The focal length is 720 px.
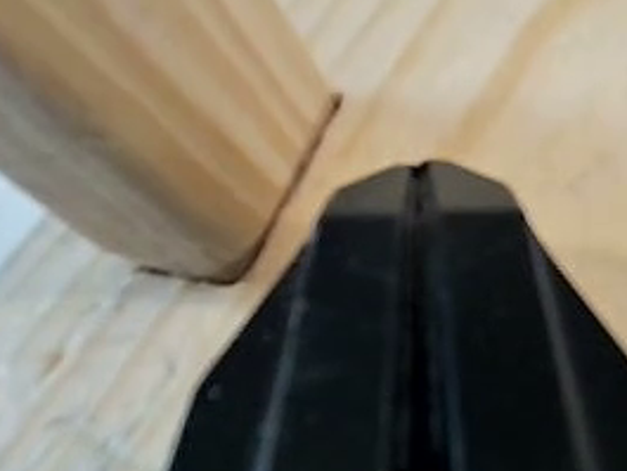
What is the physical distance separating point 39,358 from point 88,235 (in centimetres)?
1.8

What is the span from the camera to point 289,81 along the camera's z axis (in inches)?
4.25

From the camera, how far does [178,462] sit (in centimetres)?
6.3

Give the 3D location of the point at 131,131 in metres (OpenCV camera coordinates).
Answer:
(-0.020, -0.012, 0.082)

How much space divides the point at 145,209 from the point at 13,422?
32 millimetres

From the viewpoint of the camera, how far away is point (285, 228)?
4.05 inches

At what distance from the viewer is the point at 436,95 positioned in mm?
116

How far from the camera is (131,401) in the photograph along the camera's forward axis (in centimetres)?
9.3

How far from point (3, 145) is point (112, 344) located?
0.099 feet

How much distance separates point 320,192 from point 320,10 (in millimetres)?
46

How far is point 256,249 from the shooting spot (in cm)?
10.0

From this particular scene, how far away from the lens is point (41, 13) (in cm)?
7.1

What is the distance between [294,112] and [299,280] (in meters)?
0.041

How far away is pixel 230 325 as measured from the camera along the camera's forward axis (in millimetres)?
95

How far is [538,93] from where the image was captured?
11.1 centimetres

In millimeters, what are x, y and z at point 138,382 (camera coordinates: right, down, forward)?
(-21, 18, 94)

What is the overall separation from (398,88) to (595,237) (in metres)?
0.042

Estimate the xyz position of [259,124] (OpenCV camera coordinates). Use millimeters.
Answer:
(-7, -16, 100)
